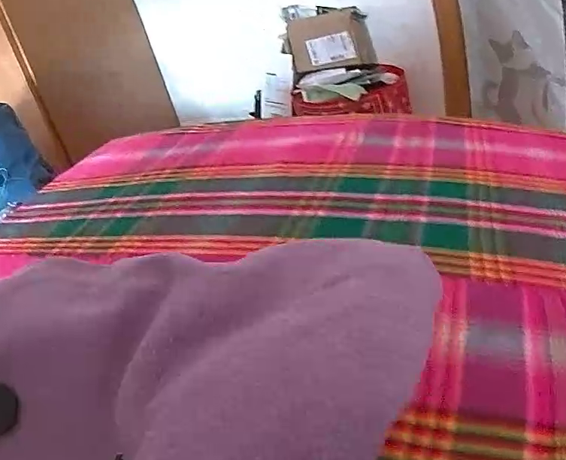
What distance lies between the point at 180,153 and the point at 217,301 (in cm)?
45.8

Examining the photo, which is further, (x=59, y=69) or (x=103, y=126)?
(x=103, y=126)

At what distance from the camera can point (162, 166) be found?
0.522 m

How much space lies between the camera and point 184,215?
39.9 centimetres

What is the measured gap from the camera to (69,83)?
3.916 ft

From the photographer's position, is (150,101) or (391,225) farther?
(150,101)

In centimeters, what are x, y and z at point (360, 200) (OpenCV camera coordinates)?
(6.2, -2.5, 36.8)

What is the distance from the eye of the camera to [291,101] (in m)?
1.289

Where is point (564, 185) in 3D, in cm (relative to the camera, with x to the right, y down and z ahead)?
(24.9, -5.5, 35.6)

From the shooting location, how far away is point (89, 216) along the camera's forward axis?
17.66 inches

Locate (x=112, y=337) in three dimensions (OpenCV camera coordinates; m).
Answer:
(-0.049, 0.030, 0.123)

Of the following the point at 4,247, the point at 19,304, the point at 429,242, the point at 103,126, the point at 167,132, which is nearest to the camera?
the point at 19,304

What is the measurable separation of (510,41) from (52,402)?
165.5 cm

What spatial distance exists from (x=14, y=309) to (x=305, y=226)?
0.764ft

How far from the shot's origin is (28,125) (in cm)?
113.5

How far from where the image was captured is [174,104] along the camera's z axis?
1650mm

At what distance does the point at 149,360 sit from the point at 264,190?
31.5cm

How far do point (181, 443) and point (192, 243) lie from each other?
0.962ft

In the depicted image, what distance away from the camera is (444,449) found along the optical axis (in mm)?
173

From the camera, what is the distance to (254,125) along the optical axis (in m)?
0.578

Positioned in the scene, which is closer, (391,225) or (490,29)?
(391,225)

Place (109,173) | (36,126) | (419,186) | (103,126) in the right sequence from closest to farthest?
(419,186)
(109,173)
(36,126)
(103,126)

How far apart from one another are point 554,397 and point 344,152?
318mm
